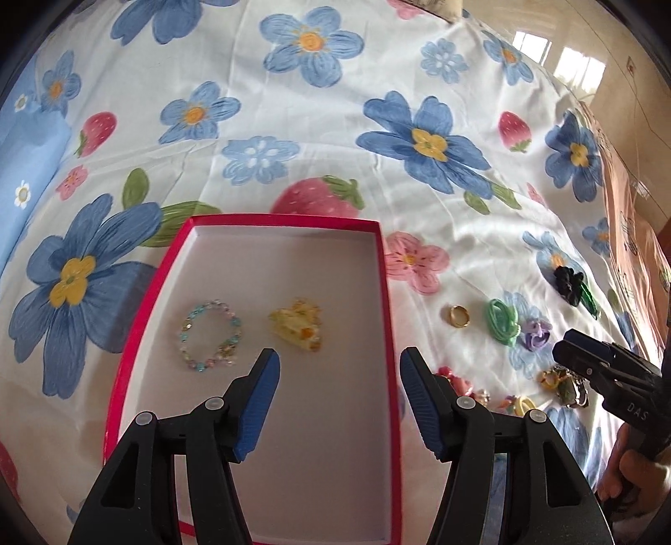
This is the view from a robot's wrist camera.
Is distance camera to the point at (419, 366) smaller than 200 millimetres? yes
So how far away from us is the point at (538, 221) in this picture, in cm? It's roughly 40.9 centimetres from the lens.
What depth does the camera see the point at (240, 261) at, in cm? Approximately 24.4 centimetres.
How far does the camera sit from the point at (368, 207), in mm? Roughly 301 millimetres from the viewpoint.
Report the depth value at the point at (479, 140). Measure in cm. I'd estimate 45.7 centimetres.
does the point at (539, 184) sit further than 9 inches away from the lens yes
